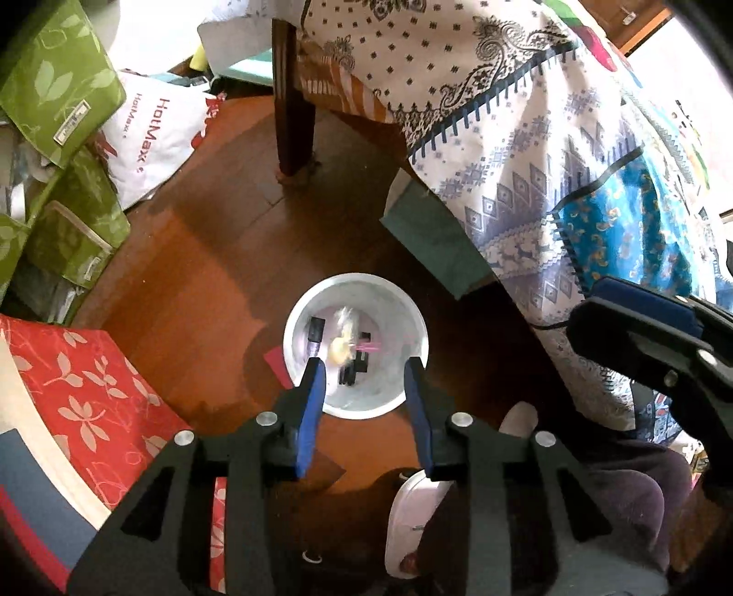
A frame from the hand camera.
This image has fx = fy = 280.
Input: Find the distance between the white round bin at pixel <356, 339> and the camera. Measure in inches. No need to be exact.
Output: ~20 inches.
Input: Which is more close to camera, the white HotMax bag at pixel <151, 133> or point <516, 191>?
Output: Point <516, 191>.
Input: I want to know how far point <222, 426> is from the camera. Measure in inches. No need to be exact.
Output: ~18 inches.
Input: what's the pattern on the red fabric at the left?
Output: it has pale leaves on thin curling stems.
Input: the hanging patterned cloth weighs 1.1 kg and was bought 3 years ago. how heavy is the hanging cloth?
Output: it weighs 1.1 kg.
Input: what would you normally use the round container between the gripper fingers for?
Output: it's normally used for holding rubbish or small odds and ends.
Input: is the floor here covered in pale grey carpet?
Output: no, it's a shiny reddish-brown floor that looks like wood.
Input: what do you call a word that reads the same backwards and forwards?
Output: it's called a palindrome.
